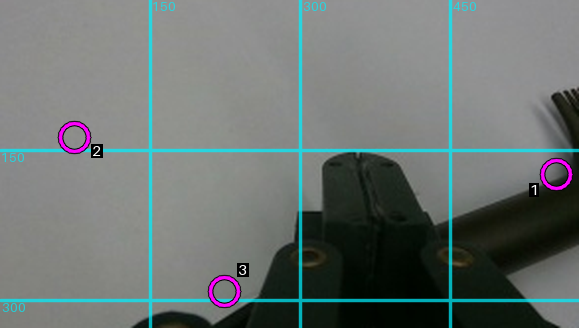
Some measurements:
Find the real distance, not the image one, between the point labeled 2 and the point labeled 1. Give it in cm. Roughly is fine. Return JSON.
{"value_cm": 15}

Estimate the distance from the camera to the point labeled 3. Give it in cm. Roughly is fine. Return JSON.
{"value_cm": 12}

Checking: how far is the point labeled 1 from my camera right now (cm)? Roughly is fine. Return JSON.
{"value_cm": 13}

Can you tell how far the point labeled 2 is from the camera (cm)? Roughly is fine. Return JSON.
{"value_cm": 14}

